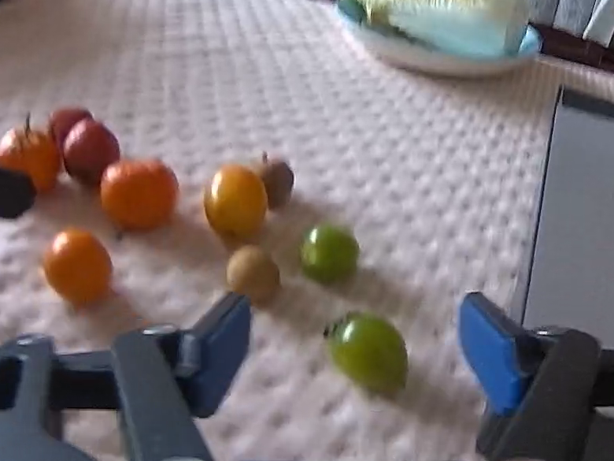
Q1. Find the real distance, not the image one, between the green tomato at pixel 368,351 and the beige quilted cloth at pixel 201,73. Reply in plain English.
A1. That's roughly 12.1 in.

Q2. Can you estimate how wide the green tomato at pixel 368,351 actually is? Reply in plain English.
A2. Looks like 1.4 in.

Q3. Compute the depth of the beige quilted cloth in camera coordinates. Reply in plain English.
A3. Its depth is about 17.8 in.

